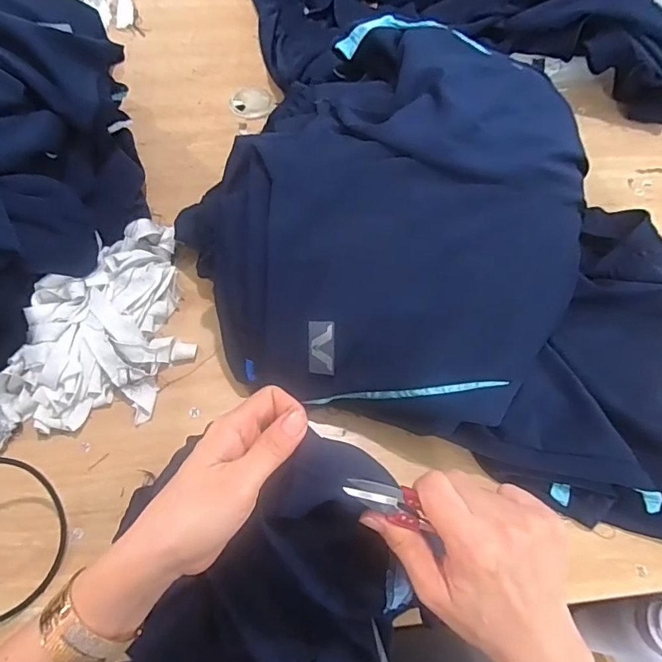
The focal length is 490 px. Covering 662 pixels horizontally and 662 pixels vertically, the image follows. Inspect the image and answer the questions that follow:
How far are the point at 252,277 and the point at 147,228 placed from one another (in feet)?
0.66

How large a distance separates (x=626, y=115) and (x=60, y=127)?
76.5 centimetres

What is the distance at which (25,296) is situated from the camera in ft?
1.62

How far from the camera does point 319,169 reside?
0.47m

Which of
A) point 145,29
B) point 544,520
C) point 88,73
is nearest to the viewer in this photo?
point 544,520

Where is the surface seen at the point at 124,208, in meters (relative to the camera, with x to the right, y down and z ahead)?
(-0.257, -0.150, 0.584)

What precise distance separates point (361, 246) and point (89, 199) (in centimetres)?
32.9

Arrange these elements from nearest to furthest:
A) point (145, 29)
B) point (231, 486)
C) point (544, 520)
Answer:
point (231, 486) < point (544, 520) < point (145, 29)

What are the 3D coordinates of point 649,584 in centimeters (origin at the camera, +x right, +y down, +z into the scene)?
(29.5, 23.9, 48.1)

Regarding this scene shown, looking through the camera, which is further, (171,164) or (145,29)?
(145,29)

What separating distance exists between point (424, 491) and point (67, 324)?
415 millimetres

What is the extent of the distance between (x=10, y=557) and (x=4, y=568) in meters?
0.01

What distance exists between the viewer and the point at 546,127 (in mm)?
532

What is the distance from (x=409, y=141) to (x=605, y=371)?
0.32 m

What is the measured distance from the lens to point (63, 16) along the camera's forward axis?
56.2 centimetres

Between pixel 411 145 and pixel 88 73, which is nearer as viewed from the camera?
pixel 411 145

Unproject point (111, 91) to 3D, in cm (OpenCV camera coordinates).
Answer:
(-27.1, -29.2, 58.2)

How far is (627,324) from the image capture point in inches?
22.35

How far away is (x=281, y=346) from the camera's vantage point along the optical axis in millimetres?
491

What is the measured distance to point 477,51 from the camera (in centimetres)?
55.7

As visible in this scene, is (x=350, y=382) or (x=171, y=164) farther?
(x=171, y=164)

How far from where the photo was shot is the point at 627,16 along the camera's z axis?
0.65 m

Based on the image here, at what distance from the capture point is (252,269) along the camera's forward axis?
18.42 inches
